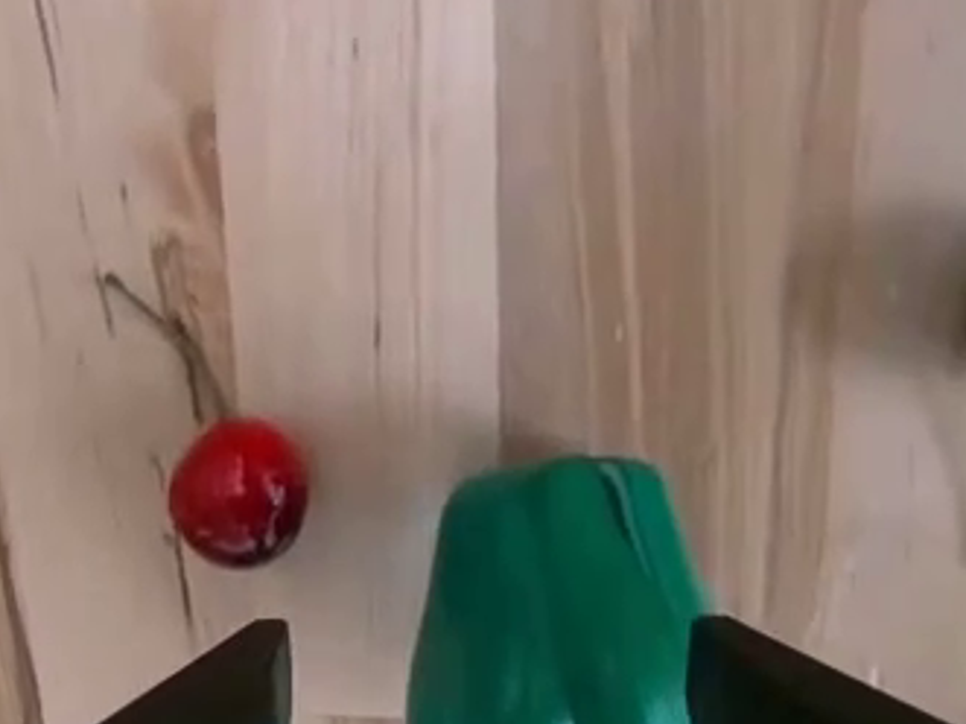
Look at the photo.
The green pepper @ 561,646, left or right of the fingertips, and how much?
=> 1 centimetre right.
